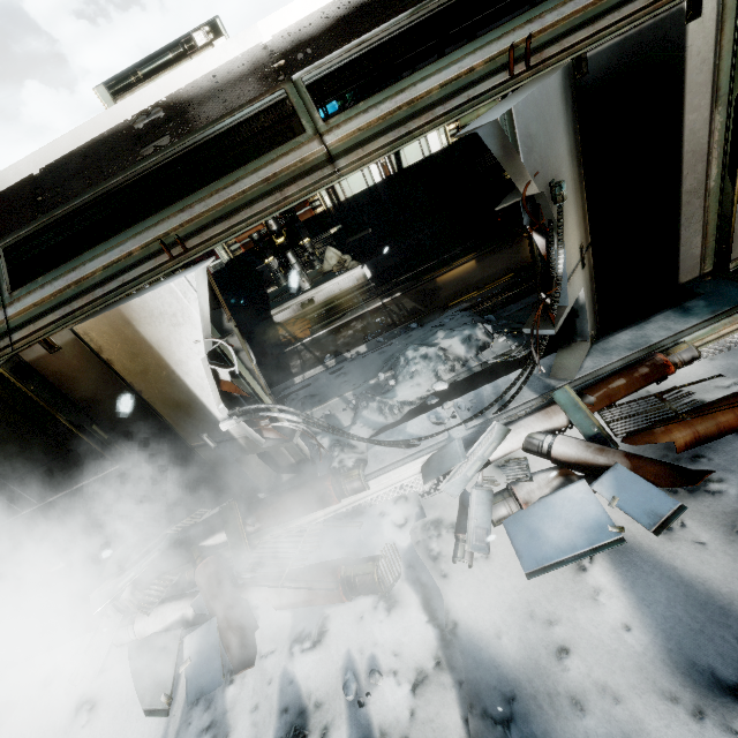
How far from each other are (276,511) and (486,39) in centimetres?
508

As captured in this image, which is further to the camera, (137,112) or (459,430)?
(137,112)

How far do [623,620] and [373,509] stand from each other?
227 centimetres

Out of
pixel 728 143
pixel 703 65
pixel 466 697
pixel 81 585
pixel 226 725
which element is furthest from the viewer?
pixel 81 585

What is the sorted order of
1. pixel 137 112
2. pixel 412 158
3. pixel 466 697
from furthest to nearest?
1. pixel 412 158
2. pixel 137 112
3. pixel 466 697

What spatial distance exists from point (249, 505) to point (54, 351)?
255 cm

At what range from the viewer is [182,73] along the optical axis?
16.2ft

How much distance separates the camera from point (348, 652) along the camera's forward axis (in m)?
3.01

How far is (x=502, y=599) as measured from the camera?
3.05 m

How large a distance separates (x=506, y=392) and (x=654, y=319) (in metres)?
1.92

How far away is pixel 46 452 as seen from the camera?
12.9ft

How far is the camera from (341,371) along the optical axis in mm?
6910

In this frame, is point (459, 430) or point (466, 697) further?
point (459, 430)

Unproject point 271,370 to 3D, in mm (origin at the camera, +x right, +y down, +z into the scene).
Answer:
(-2212, 39, 8375)

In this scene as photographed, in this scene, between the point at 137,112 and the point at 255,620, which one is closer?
the point at 255,620

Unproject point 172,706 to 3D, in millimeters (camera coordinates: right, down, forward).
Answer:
(-1795, 3080, 3369)

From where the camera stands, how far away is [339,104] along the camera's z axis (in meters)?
8.96

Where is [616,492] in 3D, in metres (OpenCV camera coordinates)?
(1.99, 1.00, 2.97)

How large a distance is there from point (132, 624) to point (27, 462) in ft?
6.78

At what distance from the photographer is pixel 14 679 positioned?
4.29 metres

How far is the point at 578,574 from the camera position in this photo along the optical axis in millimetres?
2926

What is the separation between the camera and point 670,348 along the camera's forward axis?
12.3 feet

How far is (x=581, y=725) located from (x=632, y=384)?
2784mm
